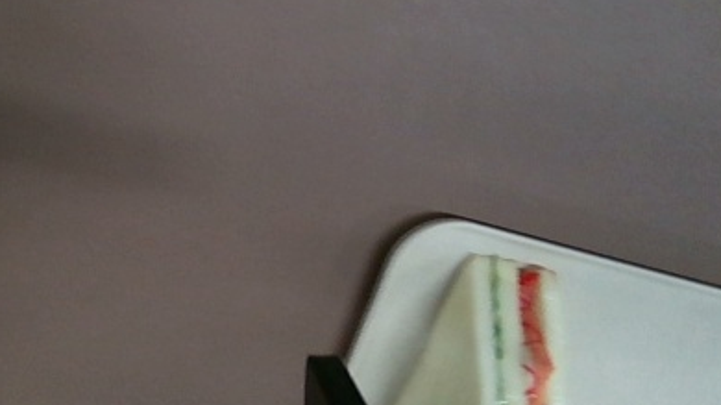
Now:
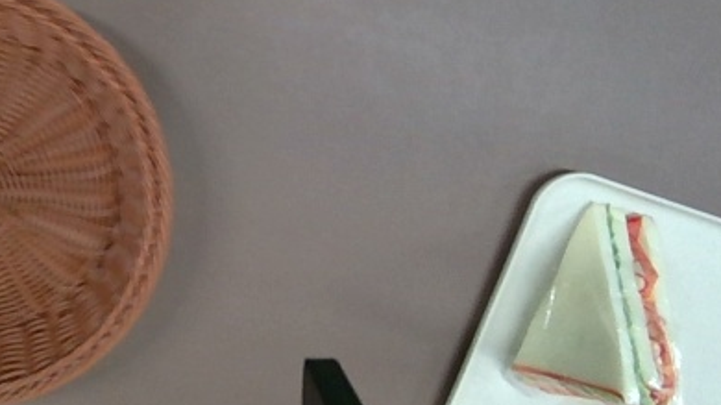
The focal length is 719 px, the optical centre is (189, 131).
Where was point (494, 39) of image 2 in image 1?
[321, 38]
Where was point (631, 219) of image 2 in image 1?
[526, 275]
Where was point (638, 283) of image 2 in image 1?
[525, 380]
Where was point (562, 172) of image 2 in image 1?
[428, 218]
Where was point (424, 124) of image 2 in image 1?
[226, 164]
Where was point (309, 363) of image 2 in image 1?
on the gripper
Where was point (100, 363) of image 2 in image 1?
out of view
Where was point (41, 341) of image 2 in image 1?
out of view
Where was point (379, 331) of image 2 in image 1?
out of view
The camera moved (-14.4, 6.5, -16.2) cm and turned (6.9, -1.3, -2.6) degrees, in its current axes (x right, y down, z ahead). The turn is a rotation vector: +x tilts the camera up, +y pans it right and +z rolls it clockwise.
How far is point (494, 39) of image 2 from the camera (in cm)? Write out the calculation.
Match in image 1: (321, 38)
Lens distortion: small
With the camera's turn undone = (321, 38) rotated by (-6.9, 1.3, 2.6) degrees = (339, 131)
Shift in x = 339 - 494 = -155 px
Pixels from centre = 339 - 189 = 150 px
Depth = (focal length · move right - pixels from centre · move ahead) / shift = (719 · (-14.4) - 150 · (-16.2)) / (-155) = (-10353.6 - (-2430)) / (-155) = -7923.6 / (-155) = 51.1 cm
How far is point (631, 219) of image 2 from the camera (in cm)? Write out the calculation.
Match in image 1: (526, 275)
Lens distortion: small
With the camera's turn undone = (526, 275) rotated by (-6.9, 1.3, 2.6) degrees = (549, 386)
Shift in y = 386 - 219 = 167 px
Pixels from centre = 386 - 131 = 255 px
Depth = (focal length · move down - pixels from centre · move ahead) / shift = (719 · 6.5 - 255 · (-16.2)) / 167 = (4673.5 - (-4131)) / 167 = 8804.5 / 167 = 52.7 cm
